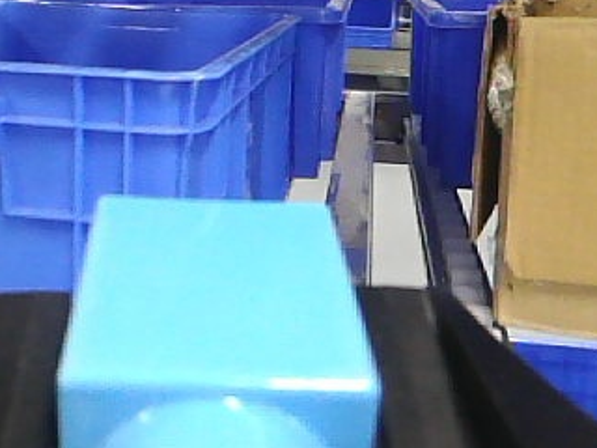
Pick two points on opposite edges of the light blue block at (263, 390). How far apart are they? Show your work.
Real span ≈ 3.0 cm
Edges: (58, 390), (377, 390)
Apparent span = 377 - 58 = 319 px
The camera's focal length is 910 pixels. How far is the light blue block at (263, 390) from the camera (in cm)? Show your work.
Depth = focal length × real span / apparent span = 910 × 3.0 / 319 = 8.6 cm
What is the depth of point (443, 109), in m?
0.864
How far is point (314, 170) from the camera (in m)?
0.894
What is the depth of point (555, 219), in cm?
52.4
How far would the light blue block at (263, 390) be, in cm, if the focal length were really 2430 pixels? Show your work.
Depth = focal length × real span / apparent span = 2430 × 3.0 / 319 = 22.9 cm
